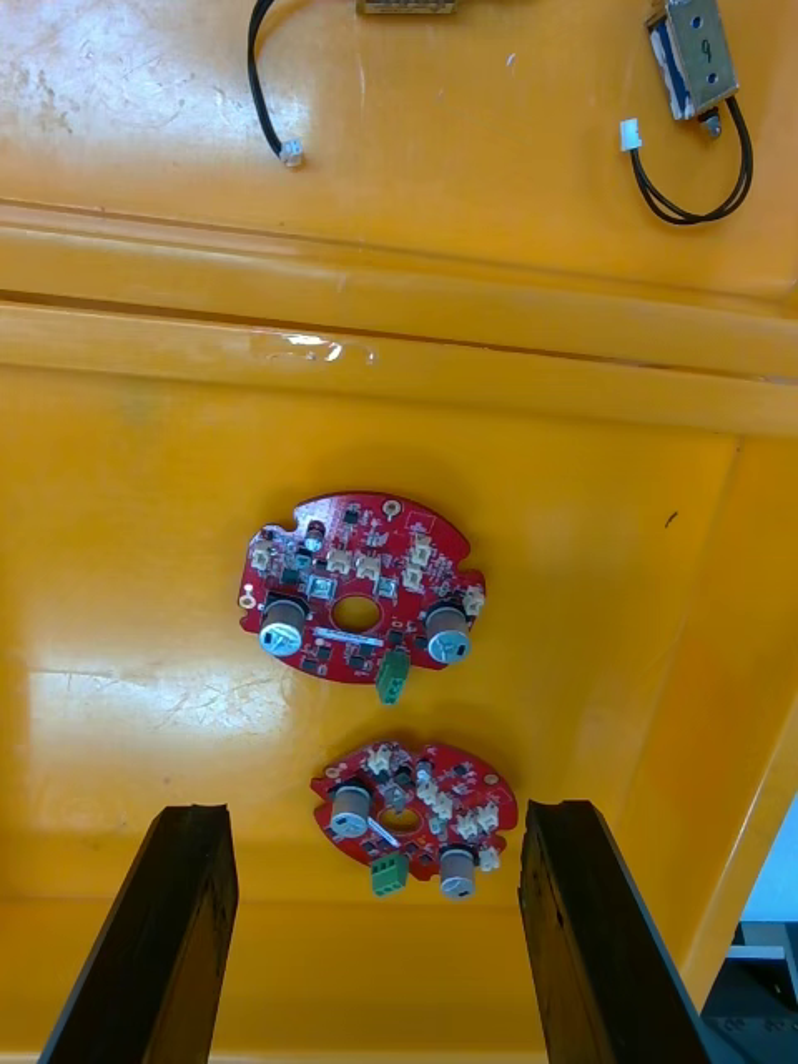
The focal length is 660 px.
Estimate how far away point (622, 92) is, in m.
0.200
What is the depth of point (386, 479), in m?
0.242
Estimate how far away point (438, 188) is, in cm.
20.8
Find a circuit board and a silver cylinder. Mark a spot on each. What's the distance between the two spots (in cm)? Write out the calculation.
Circuit board: at (408, 562), depth ≈ 24.3 cm
Silver cylinder: at (283, 625), depth ≈ 24.0 cm
Offset in the image plane ≈ 5.1 cm
Depth offset = 24.3 - 24.0 = 0.3 cm
Straight-line distance = sqrt(offset in the image plane^2 + depth offset^2) = sqrt(5.1^2 + 0.3^2) = 5.1 cm
